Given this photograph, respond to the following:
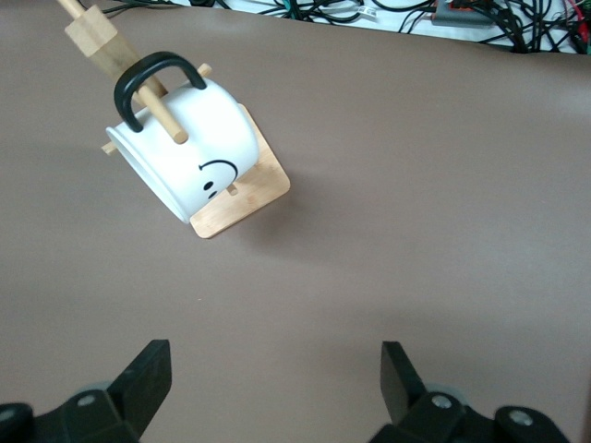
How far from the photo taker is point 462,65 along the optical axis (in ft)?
1.84

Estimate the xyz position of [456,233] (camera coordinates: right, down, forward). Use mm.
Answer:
(236, 13, 531)

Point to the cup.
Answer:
(189,147)

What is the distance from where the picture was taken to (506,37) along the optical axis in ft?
1.86

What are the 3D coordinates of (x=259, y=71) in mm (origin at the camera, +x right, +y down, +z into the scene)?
(-62, -247, 572)

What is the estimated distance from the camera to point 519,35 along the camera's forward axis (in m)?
0.54

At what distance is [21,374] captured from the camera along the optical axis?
533mm

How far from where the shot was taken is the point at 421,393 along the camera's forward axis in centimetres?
11.4

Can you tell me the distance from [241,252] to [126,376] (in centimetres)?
42.3

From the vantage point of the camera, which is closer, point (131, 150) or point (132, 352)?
point (131, 150)

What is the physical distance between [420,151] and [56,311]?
0.61 metres

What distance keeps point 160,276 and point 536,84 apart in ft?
2.14

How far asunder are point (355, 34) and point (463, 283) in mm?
424

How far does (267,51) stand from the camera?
0.58 m

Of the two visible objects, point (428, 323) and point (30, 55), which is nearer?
point (428, 323)

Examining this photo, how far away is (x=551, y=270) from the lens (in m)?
0.52

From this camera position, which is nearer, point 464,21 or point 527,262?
point 527,262

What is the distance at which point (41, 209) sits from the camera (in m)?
0.56
